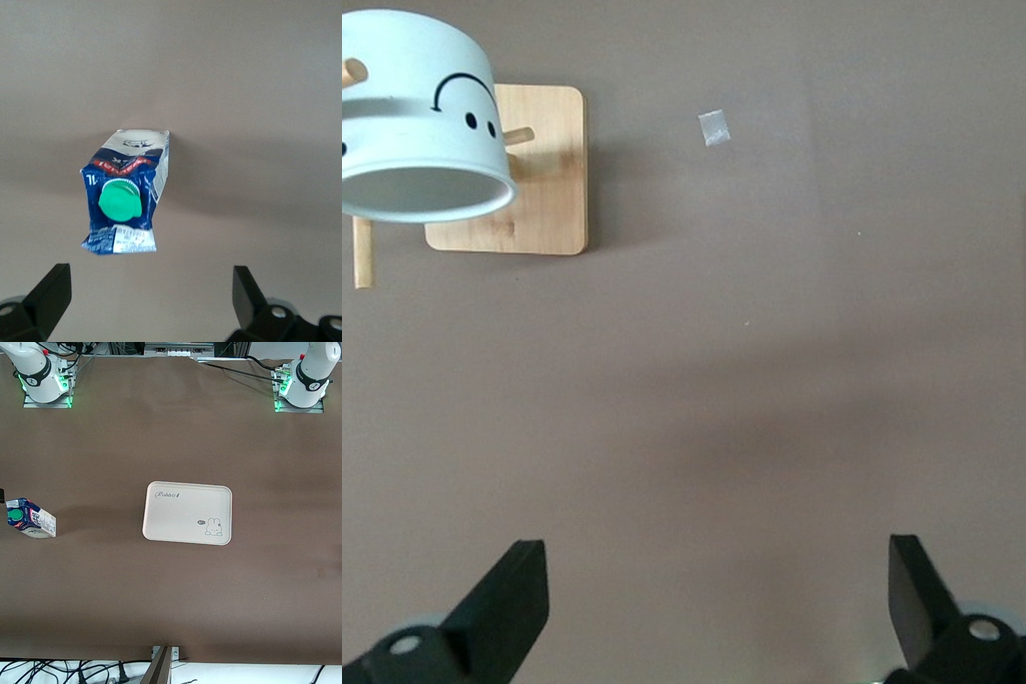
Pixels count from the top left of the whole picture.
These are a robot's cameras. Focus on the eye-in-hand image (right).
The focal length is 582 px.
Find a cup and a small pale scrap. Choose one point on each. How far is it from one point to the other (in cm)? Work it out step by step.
Cup: at (411, 123), depth ≈ 28.8 cm
Small pale scrap: at (712, 129), depth ≈ 56.1 cm
Gap in the image plane ≈ 15.8 cm
Depth gap = 56.1 − 28.8 = 27.3 cm
Distance = √(gap in the image plane² + depth gap²) = √(15.8² + 27.3²) = 31.5 cm
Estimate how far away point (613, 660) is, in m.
0.668
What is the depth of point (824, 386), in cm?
60.4
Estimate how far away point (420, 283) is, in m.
0.595
